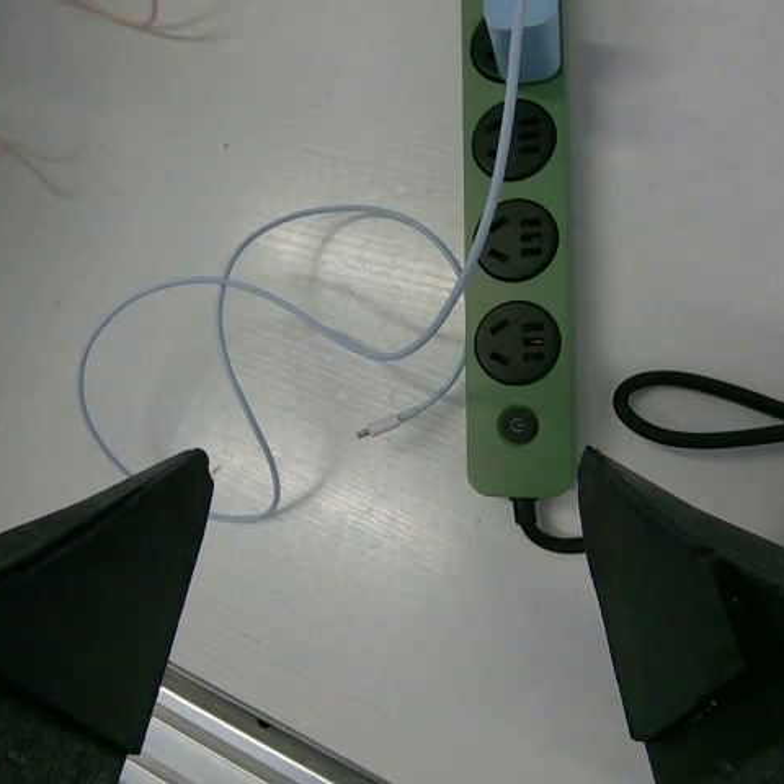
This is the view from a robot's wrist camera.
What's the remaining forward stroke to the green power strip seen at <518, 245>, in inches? The green power strip seen at <518, 245> is 5.6 inches ahead.
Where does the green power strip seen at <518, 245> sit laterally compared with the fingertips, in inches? My estimate is 1.9 inches to the right.
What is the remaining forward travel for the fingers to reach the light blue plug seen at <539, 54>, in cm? It's 18.7 centimetres.
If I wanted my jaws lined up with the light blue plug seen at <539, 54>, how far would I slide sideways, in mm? About 55 millimetres to the right.
